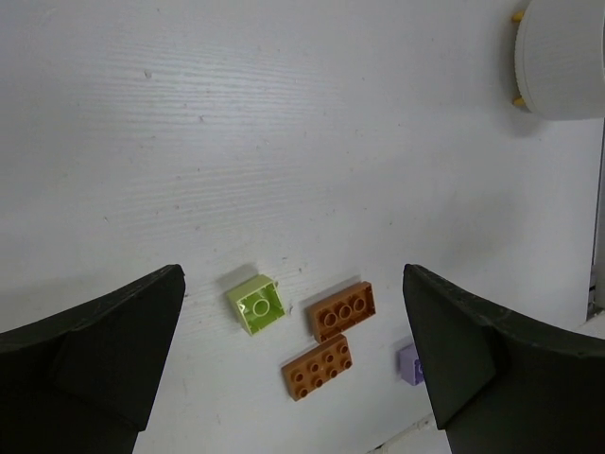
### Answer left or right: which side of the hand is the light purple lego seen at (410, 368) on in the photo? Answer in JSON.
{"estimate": "right"}

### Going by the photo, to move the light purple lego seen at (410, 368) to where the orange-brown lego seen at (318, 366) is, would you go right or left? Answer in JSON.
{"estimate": "left"}

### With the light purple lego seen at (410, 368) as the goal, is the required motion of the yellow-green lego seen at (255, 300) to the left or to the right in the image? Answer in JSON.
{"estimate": "right"}

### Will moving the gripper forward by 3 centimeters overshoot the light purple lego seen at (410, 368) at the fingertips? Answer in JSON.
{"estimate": false}

